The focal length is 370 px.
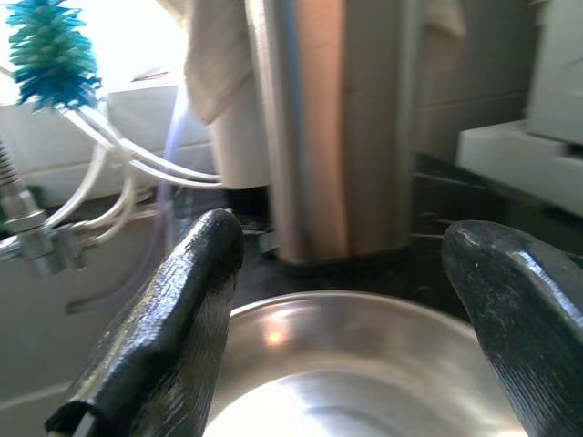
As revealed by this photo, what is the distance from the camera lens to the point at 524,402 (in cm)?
6.9

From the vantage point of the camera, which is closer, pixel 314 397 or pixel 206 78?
pixel 314 397

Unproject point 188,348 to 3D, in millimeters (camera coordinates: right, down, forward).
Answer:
(-18, 21, 60)

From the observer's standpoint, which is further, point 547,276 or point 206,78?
point 206,78

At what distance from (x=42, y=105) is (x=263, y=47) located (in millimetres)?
178

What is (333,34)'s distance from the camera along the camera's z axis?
0.708 ft

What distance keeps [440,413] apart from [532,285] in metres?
0.136

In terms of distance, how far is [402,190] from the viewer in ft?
0.873

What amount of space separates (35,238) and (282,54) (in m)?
0.236

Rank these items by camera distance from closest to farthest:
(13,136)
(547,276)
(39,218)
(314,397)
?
(547,276) → (314,397) → (39,218) → (13,136)

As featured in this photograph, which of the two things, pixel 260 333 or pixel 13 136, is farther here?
pixel 13 136

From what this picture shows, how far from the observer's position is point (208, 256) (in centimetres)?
7.3

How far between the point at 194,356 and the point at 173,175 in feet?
1.246

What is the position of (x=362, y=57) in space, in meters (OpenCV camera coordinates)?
(0.040, -0.099, 0.223)

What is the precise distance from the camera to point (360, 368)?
0.183 metres

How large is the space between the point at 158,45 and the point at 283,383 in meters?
0.433

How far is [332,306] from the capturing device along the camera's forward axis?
19.4 cm

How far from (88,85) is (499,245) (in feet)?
0.988

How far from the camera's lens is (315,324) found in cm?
19.4

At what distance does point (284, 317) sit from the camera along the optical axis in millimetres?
198

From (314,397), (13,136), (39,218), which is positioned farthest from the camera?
(13,136)

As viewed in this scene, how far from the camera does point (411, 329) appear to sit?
0.182 m

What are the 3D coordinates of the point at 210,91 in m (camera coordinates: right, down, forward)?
(-0.074, -0.110, 0.313)
